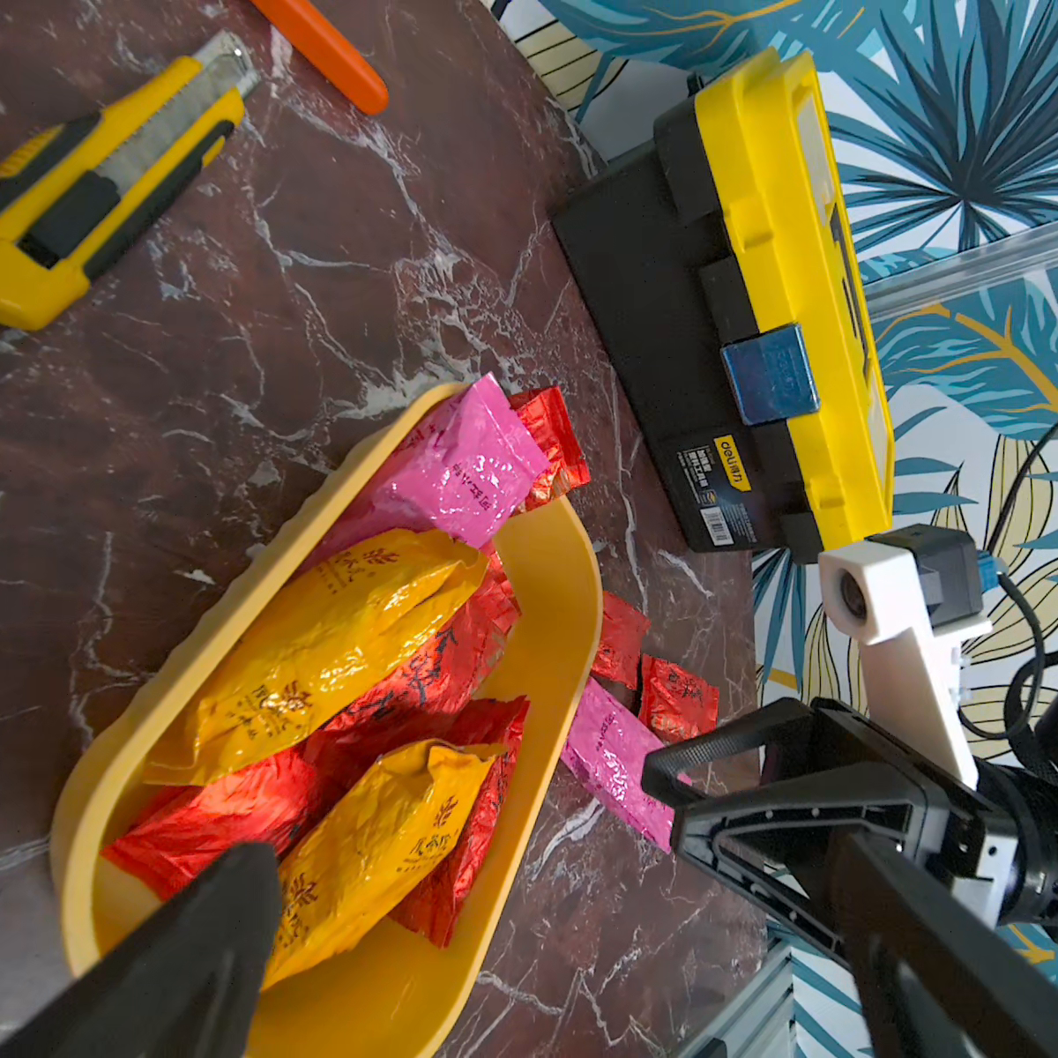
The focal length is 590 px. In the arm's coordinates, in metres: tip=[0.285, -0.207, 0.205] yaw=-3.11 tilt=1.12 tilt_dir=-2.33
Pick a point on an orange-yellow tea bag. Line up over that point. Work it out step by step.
Orange-yellow tea bag: at (354, 614)
Where the gripper would land: (170, 778)
Error right in the image ≈ 0.036 m
Error up in the image ≈ 0.045 m
Image right, in the arm's axes = (cos(yaw), sin(yaw)) = (cos(-3.11), sin(-3.11)) = (-1.000, -0.032)
Image up, in the arm's axes = (-sin(yaw), cos(yaw)) = (0.032, -1.000)
Move = error right × image right + error up × image up = 0.036 × (-1.000, -0.032) + 0.045 × (0.032, -1.000) = (-0.035, -0.046) m
Goal = tip + move = (0.285, -0.207) + (-0.035, -0.046) = (0.250, -0.253) m
Length of the move = √((-0.035)² + (-0.046)²) = 0.058 m
Already lined up (within 0.02 m)? 0.058 ≥ 0.02, so no
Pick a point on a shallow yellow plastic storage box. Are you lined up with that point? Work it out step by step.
Shallow yellow plastic storage box: at (377, 1004)
Where the gripper would land: (170, 778)
Error right in the image ≈ 0.088 m
Error up in the image ≈ -0.089 m
Image right, in the arm's axes = (cos(yaw), sin(yaw)) = (cos(-3.11), sin(-3.11)) = (-1.000, -0.032)
Image up, in the arm's axes = (-sin(yaw), cos(yaw)) = (0.032, -1.000)
Move = error right × image right + error up × image up = 0.088 × (-1.000, -0.032) + (-0.089) × (0.032, -1.000) = (-0.091, 0.086) m
Goal = tip + move = (0.285, -0.207) + (-0.091, 0.086) = (0.194, -0.121) m
Length of the move = √((-0.091)² + 0.086²) = 0.125 m
Lined up (within 0.02 m)? 0.125 ≥ 0.02, so no
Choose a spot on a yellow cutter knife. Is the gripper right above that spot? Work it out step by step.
Yellow cutter knife: at (60, 211)
Where the gripper would land: (170, 778)
Error right in the image ≈ -0.039 m
Error up in the image ≈ 0.165 m
Image right, in the arm's axes = (cos(yaw), sin(yaw)) = (cos(-3.11), sin(-3.11)) = (-1.000, -0.032)
Image up, in the arm's axes = (-sin(yaw), cos(yaw)) = (0.032, -1.000)
Move = error right × image right + error up × image up = -0.039 × (-1.000, -0.032) + 0.165 × (0.032, -1.000) = (0.044, -0.164) m
Goal = tip + move = (0.285, -0.207) + (0.044, -0.164) = (0.329, -0.371) m
Length of the move = √(0.044² + (-0.164)²) = 0.170 m
Lined up (within 0.02 m)? 0.170 ≥ 0.02, so no
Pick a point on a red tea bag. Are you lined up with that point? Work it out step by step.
Red tea bag: at (624, 629)
Where the gripper would land: (170, 778)
Error right in the image ≈ 0.307 m
Error up in the image ≈ 0.054 m
Image right, in the arm's axes = (cos(yaw), sin(yaw)) = (cos(-3.11), sin(-3.11)) = (-1.000, -0.032)
Image up, in the arm's axes = (-sin(yaw), cos(yaw)) = (0.032, -1.000)
Move = error right × image right + error up × image up = 0.307 × (-1.000, -0.032) + 0.054 × (0.032, -1.000) = (-0.305, -0.064) m
Goal = tip + move = (0.285, -0.207) + (-0.305, -0.064) = (-0.020, -0.271) m
Length of the move = √((-0.305)² + (-0.064)²) = 0.312 m
Lined up (within 0.02 m)? 0.312 ≥ 0.02, so no
